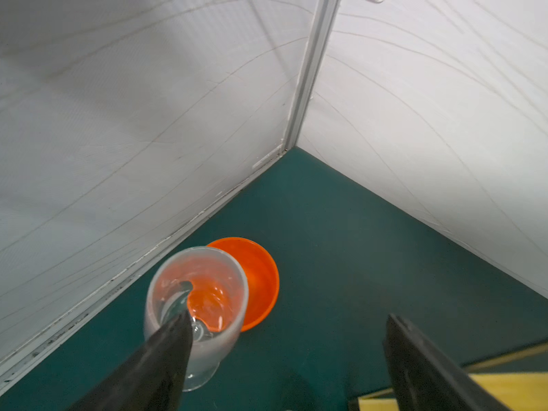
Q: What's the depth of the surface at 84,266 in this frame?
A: Its depth is about 0.285 meters.
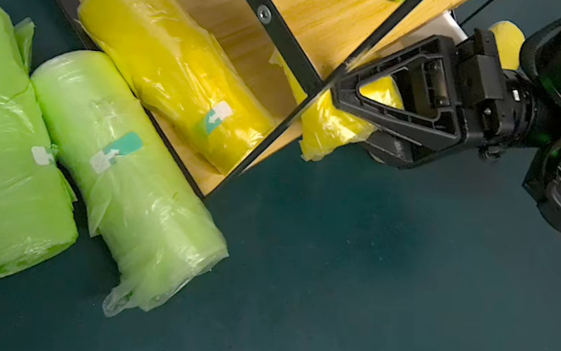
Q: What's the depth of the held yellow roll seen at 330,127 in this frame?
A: Its depth is about 0.270 meters.
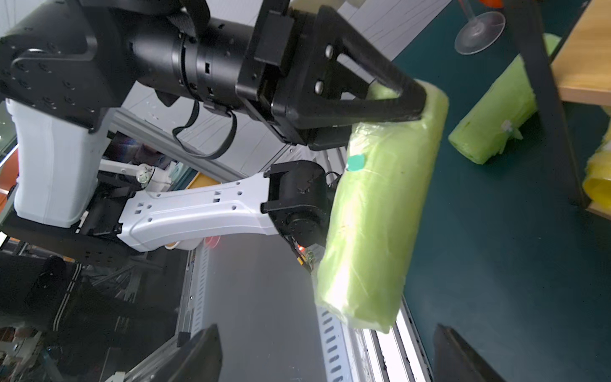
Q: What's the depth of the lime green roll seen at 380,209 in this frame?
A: Its depth is about 0.154 meters.
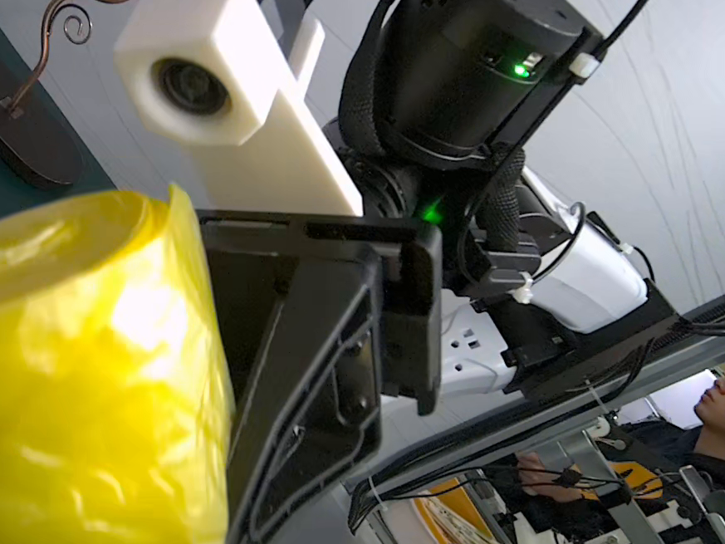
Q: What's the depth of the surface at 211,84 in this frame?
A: Its depth is about 0.133 meters.
